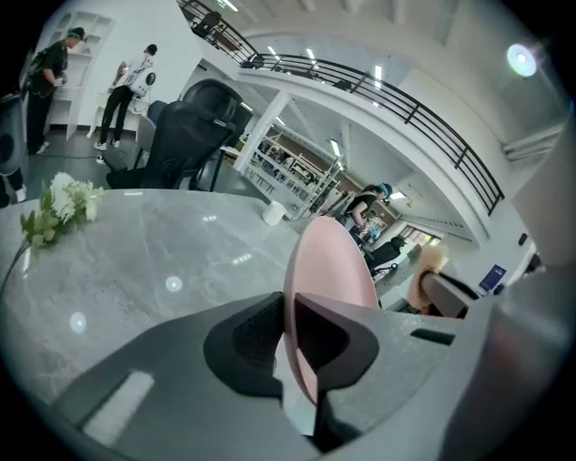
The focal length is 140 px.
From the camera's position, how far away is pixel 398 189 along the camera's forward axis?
366.0 centimetres

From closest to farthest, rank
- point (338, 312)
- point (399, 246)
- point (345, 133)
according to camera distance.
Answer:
1. point (338, 312)
2. point (399, 246)
3. point (345, 133)

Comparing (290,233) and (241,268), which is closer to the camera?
(241,268)

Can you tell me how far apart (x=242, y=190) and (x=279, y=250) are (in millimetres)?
2605

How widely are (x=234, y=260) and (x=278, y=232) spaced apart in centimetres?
31.9

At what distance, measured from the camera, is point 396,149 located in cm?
185.7

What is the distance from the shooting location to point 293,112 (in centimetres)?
367.8

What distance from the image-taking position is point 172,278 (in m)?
0.243

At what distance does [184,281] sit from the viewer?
0.849 ft

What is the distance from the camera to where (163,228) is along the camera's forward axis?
30.2 cm

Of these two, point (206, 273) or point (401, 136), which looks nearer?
point (206, 273)

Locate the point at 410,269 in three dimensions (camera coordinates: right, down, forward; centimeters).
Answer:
(298.0, 97.0, 265.4)

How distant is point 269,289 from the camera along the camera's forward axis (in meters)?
0.400

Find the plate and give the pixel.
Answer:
(329, 261)

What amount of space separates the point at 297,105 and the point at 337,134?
1550mm

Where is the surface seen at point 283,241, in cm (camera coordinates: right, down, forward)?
(-2.0, 5.5, 65.8)

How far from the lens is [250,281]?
38.2cm

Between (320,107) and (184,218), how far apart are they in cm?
346.0
